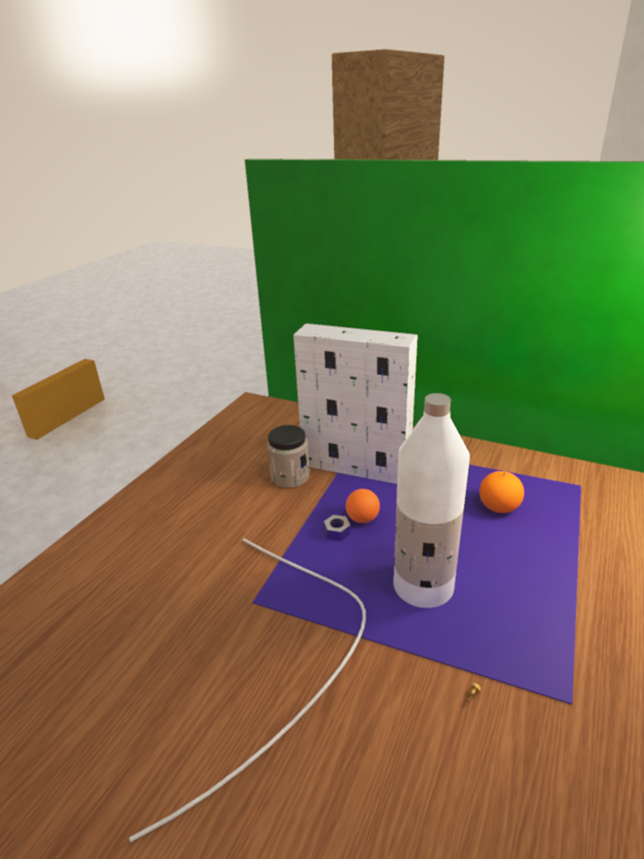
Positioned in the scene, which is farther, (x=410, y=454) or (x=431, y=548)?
(x=431, y=548)

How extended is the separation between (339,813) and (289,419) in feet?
2.659

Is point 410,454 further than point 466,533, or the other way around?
point 466,533

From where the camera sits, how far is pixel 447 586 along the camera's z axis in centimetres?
77.8

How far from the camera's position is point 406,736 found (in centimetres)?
63.5

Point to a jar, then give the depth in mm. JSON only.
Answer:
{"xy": [288, 456], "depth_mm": 999}

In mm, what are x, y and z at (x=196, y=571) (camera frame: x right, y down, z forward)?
(-196, 222, 869)

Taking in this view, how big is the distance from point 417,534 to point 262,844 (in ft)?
1.218

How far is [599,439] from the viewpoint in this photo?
1169 millimetres

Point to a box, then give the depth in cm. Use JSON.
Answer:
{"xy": [355, 398], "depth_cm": 97.4}

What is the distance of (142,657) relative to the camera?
0.739 m

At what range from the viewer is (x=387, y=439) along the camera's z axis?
0.993 metres

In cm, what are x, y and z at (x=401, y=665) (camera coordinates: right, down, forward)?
(10.2, 30.2, 71.3)

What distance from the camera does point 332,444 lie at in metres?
1.044

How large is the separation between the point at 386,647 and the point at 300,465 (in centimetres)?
38.0

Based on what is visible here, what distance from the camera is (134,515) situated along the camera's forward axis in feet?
3.256

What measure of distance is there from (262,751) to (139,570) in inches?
14.36

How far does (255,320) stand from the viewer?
159.78 inches

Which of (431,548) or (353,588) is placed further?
(353,588)
